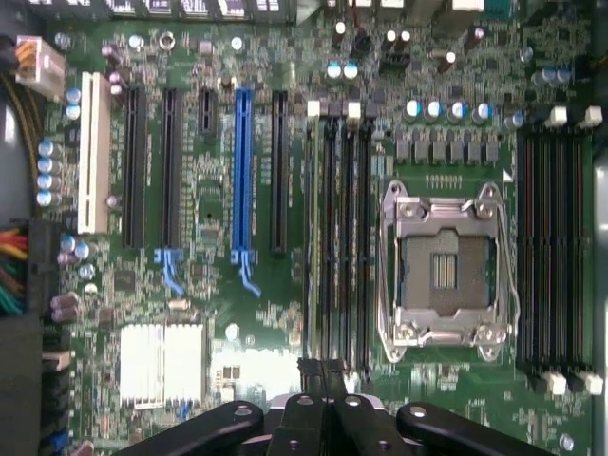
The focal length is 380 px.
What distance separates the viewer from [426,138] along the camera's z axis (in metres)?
0.22

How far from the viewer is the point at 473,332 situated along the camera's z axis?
213 mm

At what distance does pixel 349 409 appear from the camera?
0.10m

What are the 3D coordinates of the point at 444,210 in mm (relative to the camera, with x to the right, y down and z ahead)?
(81, -13, 214)

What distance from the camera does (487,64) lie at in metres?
0.22

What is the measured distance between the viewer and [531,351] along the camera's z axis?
21.6cm

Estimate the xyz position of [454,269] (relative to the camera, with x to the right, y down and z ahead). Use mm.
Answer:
(88, 21, 216)

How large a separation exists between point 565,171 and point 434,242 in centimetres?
9.0

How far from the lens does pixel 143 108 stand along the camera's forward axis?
0.700ft

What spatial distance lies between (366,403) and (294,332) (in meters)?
0.12

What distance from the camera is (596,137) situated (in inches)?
8.68

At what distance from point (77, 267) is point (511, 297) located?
251 millimetres

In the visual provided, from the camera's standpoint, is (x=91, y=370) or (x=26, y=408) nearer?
(x=26, y=408)

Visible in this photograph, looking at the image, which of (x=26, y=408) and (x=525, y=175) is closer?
(x=26, y=408)

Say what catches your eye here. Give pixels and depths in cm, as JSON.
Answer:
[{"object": "ram", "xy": [313, 238], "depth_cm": 21.5}]

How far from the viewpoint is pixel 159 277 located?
213 millimetres

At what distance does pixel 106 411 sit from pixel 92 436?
0.053ft
